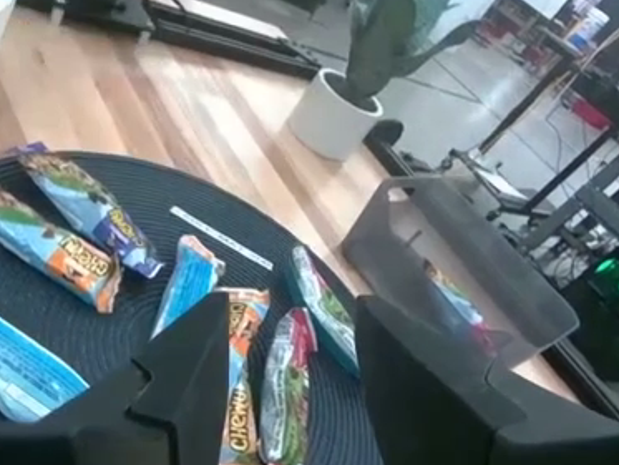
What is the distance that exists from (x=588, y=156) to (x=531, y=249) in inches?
25.70

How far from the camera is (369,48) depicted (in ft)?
1.97

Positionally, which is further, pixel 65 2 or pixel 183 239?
pixel 65 2

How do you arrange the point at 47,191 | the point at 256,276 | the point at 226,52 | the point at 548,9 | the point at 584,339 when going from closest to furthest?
the point at 47,191, the point at 256,276, the point at 226,52, the point at 584,339, the point at 548,9

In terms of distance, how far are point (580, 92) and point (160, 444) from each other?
373.9 centimetres

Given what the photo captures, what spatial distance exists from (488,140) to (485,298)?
3.63 metres

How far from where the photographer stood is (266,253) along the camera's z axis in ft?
1.53

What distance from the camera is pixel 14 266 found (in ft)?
1.02

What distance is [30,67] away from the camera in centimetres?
46.7

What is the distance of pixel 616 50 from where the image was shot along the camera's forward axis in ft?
10.51

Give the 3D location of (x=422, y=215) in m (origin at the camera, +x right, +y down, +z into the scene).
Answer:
(0.123, -0.020, 0.617)

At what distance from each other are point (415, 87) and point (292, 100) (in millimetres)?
3774

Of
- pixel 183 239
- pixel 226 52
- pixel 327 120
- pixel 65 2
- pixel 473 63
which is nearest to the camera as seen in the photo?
pixel 183 239

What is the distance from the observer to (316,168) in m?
0.65

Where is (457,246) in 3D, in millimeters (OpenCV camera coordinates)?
(157, 15, 605)

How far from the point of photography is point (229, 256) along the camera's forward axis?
435 mm

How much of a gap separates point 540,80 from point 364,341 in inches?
160.46

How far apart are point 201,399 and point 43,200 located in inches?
13.29

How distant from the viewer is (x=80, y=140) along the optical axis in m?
0.43

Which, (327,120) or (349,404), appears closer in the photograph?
(349,404)

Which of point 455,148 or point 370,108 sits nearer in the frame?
point 370,108

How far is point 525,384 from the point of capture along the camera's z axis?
72 millimetres

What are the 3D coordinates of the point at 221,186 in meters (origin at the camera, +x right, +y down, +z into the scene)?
(-0.084, -0.043, 0.505)
